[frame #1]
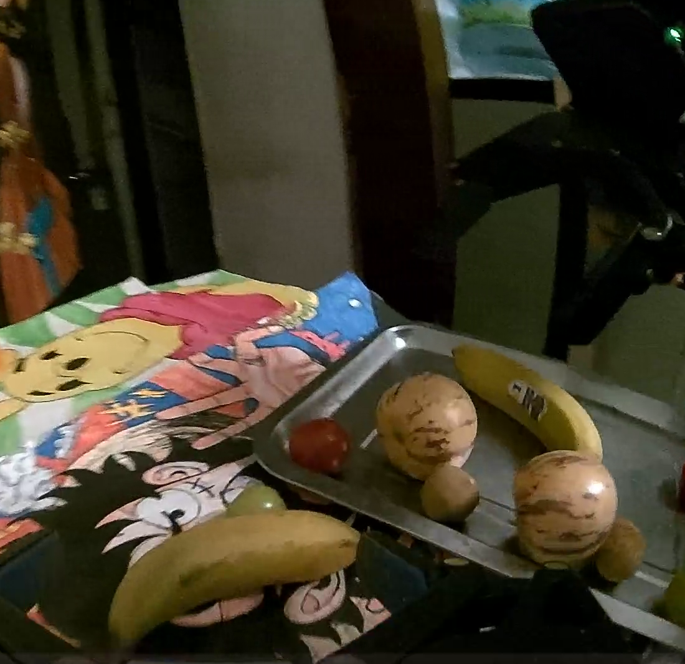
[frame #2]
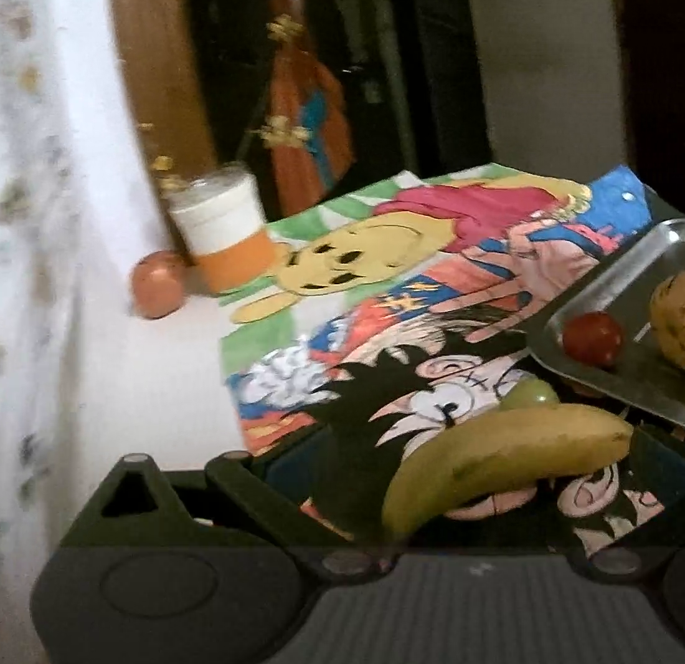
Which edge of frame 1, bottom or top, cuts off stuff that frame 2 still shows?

Bottom.

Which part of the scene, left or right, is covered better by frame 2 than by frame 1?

Left.

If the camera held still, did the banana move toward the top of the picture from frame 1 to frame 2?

Yes.

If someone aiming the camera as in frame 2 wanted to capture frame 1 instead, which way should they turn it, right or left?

Right.

